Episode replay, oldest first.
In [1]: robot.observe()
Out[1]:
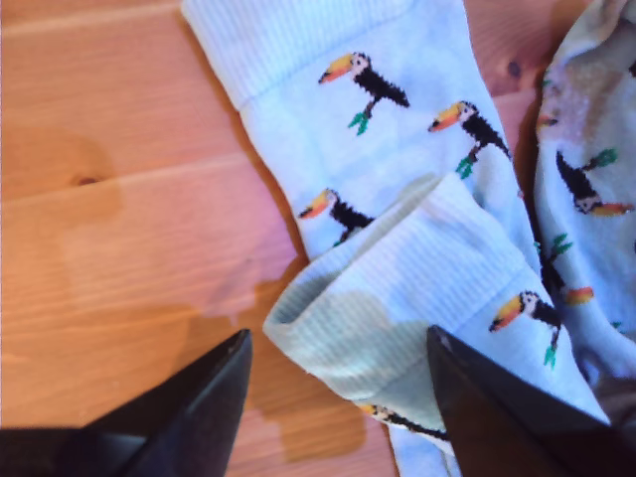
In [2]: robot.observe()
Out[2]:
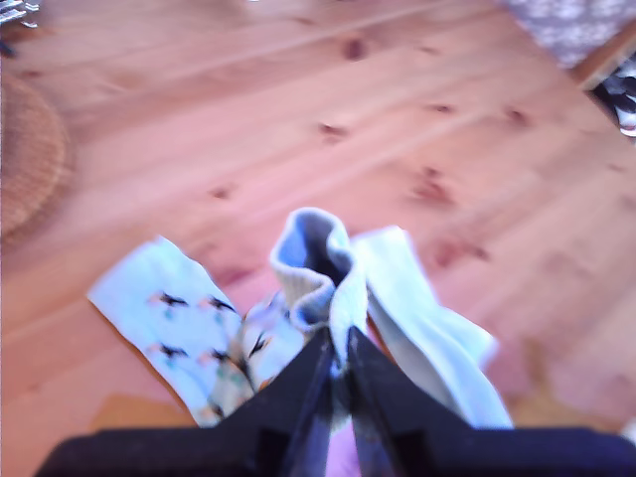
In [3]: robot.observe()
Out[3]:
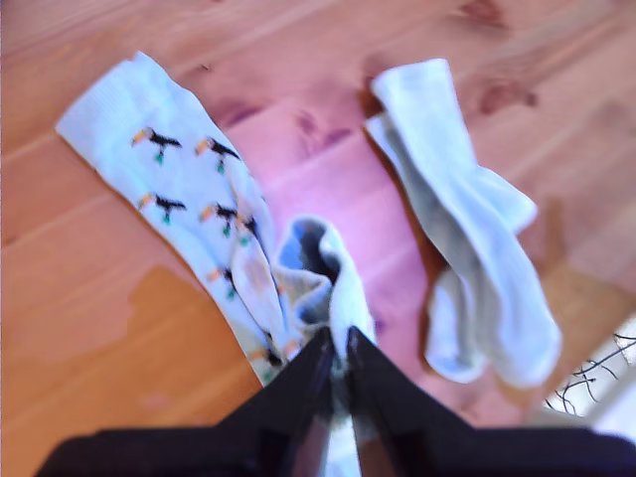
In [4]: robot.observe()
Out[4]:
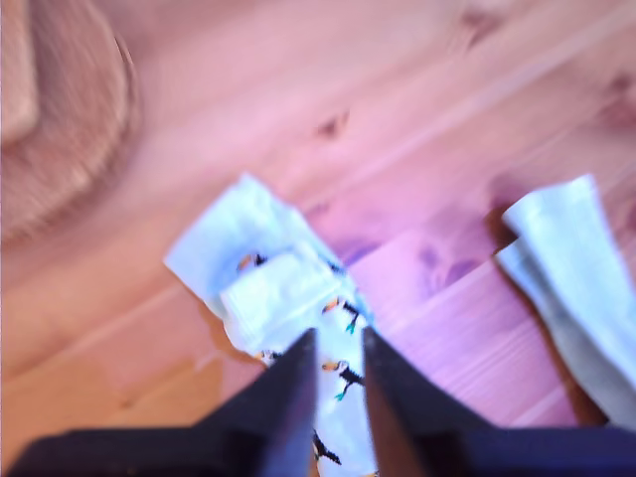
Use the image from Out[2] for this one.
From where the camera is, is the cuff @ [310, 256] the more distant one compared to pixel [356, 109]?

No

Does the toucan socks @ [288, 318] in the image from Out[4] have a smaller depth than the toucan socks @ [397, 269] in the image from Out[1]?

No

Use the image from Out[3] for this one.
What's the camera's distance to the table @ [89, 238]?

0.292 m

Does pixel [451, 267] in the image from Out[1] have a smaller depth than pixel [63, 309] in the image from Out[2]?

Yes

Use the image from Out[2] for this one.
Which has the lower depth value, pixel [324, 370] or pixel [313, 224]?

Pixel [324, 370]

